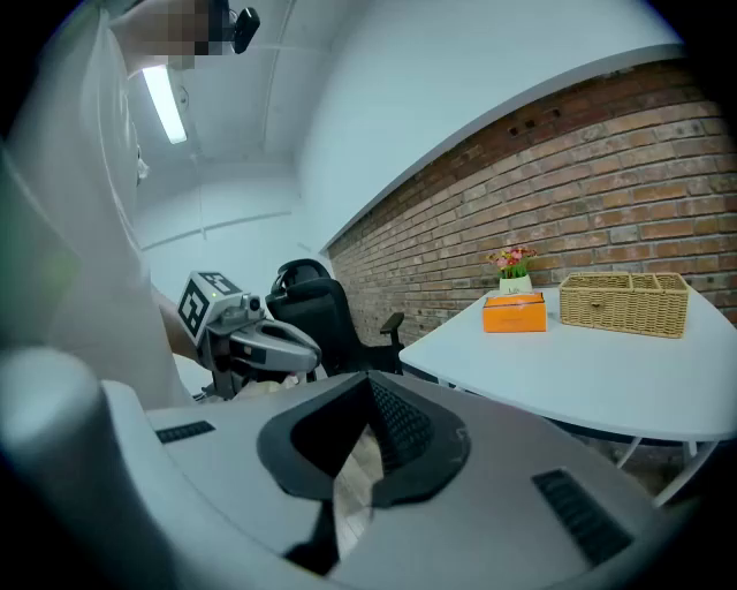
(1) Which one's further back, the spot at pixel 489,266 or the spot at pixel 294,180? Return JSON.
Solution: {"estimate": "spot at pixel 294,180"}
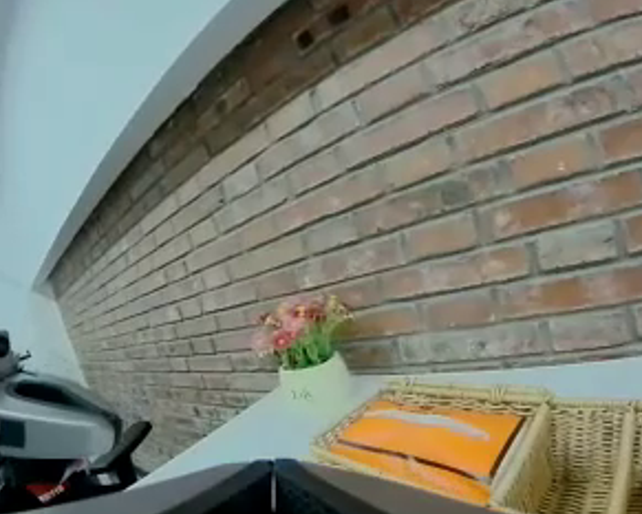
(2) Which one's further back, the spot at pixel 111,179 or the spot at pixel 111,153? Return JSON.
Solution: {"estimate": "spot at pixel 111,179"}
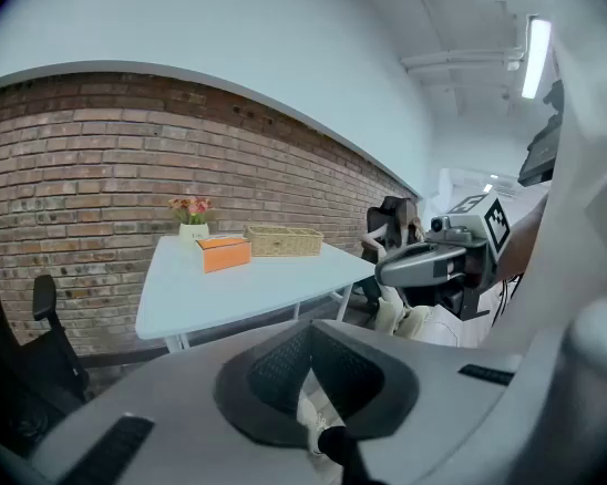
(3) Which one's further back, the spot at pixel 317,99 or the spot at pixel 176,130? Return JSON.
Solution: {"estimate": "spot at pixel 317,99"}
